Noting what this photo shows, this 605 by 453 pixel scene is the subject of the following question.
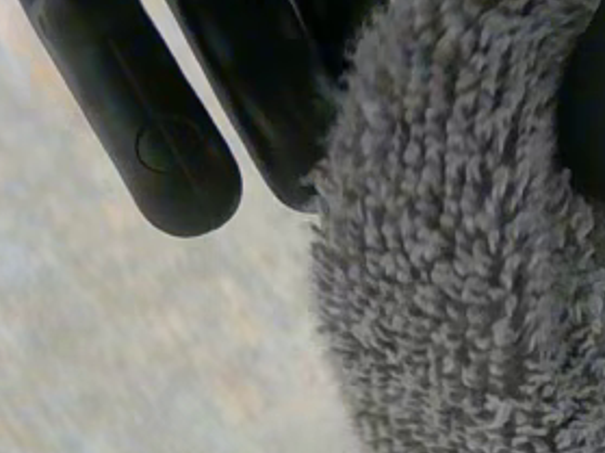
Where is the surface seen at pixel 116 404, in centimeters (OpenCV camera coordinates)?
(-14.4, 13.9, 69.2)

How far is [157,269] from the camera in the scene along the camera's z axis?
0.692m

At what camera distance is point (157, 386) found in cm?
69.4

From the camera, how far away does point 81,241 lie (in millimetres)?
688

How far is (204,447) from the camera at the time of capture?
2.290ft

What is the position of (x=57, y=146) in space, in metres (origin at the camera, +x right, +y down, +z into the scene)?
(-0.186, -0.062, 0.685)

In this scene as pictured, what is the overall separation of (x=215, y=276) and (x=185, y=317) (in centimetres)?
4.0

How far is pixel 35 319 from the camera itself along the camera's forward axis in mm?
687

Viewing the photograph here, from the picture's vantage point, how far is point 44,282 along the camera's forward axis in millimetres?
686

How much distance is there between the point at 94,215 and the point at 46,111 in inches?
3.44

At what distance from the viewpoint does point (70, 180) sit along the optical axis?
686mm

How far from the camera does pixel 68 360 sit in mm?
689

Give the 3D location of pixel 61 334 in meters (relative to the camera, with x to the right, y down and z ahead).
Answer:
(-0.184, 0.084, 0.688)

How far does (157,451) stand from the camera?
69.5 centimetres
